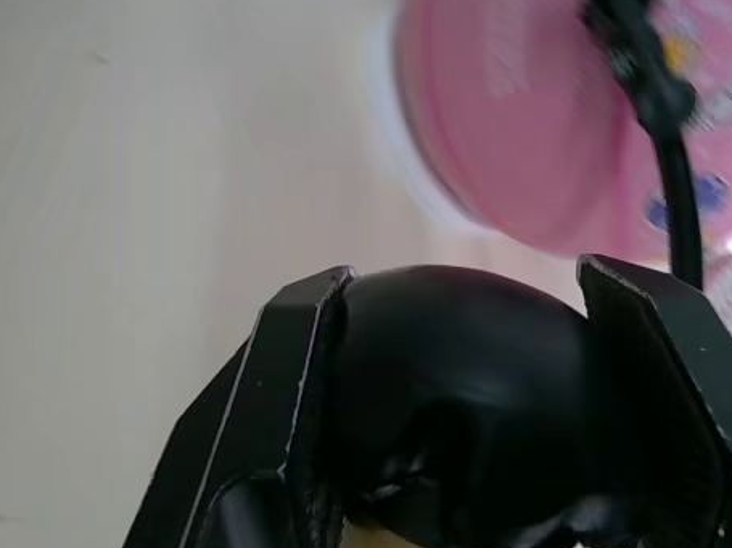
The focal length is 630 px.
Input: Are the camera and the spot at pixel (356, 526) separated by more than 20 centimetres? True or false?
Output: false
Input: What distance separates the spot at pixel (211, 192) from the spot at pixel (542, 307)?
Output: 14.0 centimetres
Input: Find which of the spot at pixel (542, 307) and the spot at pixel (211, 192) lies farther from the camera.
Output: the spot at pixel (211, 192)
Input: In terms of depth, which comes first from the camera: the spot at pixel (472, 71) or the spot at pixel (626, 346)?
Output: the spot at pixel (626, 346)
Input: I need to know which of the spot at pixel (615, 542) and the spot at pixel (555, 121) is farther from the camera.
Output: the spot at pixel (555, 121)
Input: Distance, the spot at pixel (626, 346) to the spot at pixel (356, 526)?
Output: 3.9 centimetres
Input: Work out how far the spot at pixel (615, 542) is from the spot at pixel (555, 121).
Output: 13.9 centimetres
